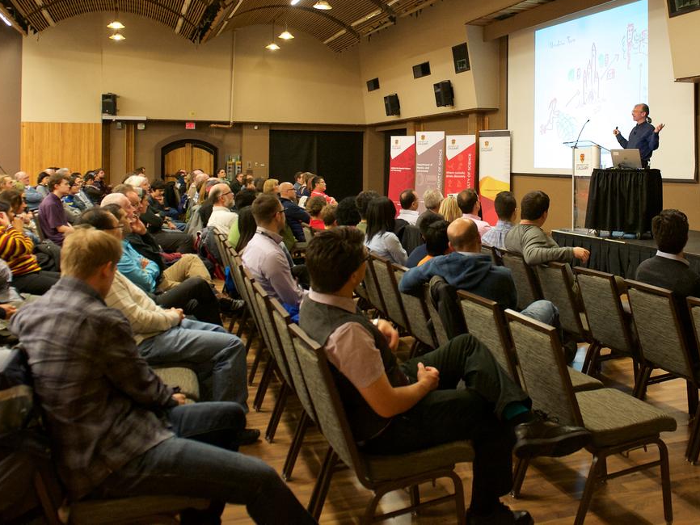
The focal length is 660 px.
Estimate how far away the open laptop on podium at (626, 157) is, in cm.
664.1
